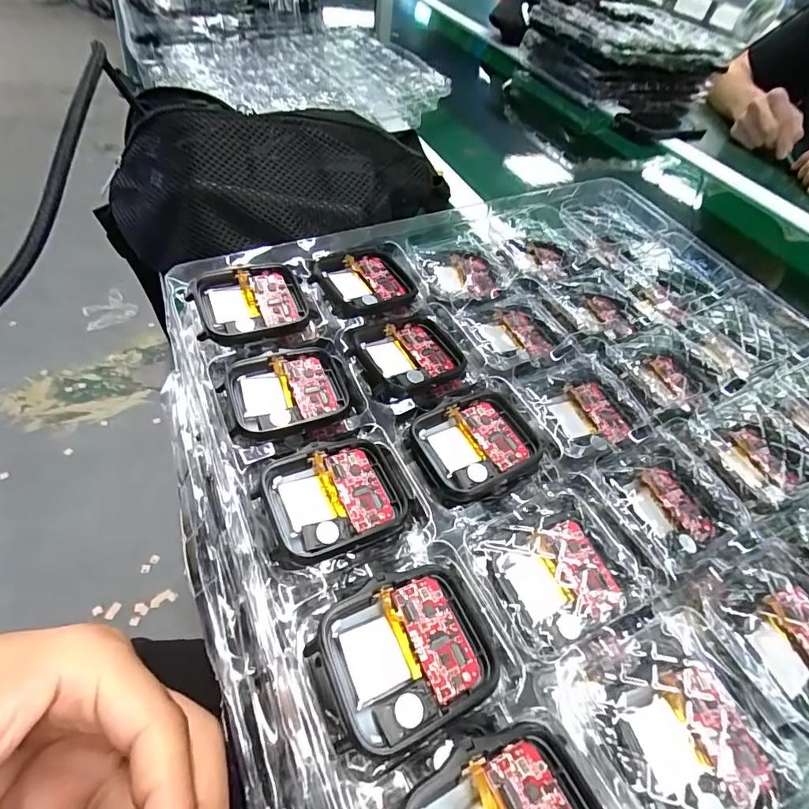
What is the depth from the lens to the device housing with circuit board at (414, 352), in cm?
19.3
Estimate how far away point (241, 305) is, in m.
0.185
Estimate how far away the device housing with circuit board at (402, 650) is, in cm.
12.1
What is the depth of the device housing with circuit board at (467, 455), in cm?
16.9
